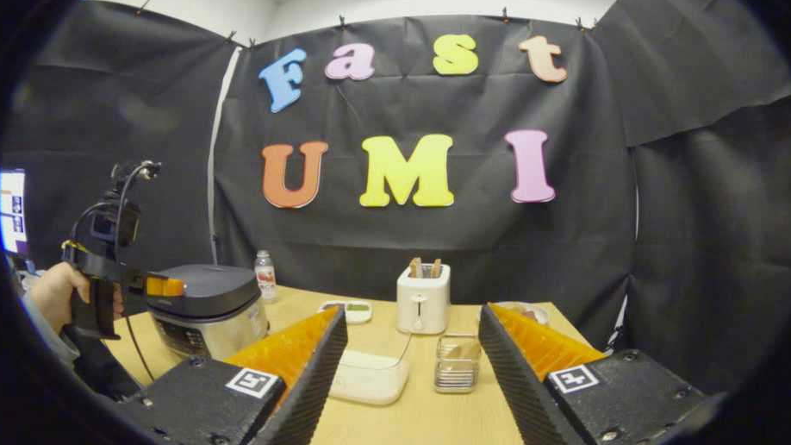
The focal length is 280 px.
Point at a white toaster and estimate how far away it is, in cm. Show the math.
Location: (423, 292)
Endpoints: (396, 299), (449, 299)
Size in the image = 449 - 396 = 53 px
Physical size ~ 13.0 cm
Depth = focal length * physical size / size in the image = 280 * 13.0 / 53 = 68.7 cm
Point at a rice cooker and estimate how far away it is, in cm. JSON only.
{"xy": [213, 322], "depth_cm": 33.6}
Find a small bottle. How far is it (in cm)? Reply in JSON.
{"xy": [262, 266], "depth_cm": 77.9}
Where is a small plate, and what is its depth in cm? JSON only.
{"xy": [530, 307], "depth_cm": 72.8}
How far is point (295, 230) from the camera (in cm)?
108.1
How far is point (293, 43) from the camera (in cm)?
116.3
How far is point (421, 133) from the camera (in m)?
1.08
